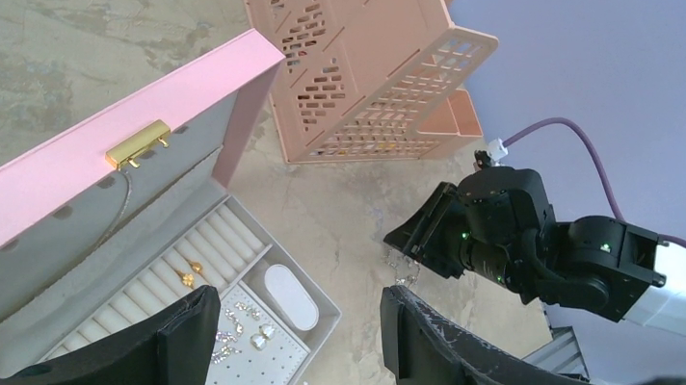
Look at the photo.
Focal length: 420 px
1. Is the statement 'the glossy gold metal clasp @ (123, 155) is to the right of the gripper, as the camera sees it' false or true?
false
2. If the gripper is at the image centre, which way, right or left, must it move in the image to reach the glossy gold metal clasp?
left
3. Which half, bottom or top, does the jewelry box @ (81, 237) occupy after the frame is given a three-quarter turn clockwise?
bottom
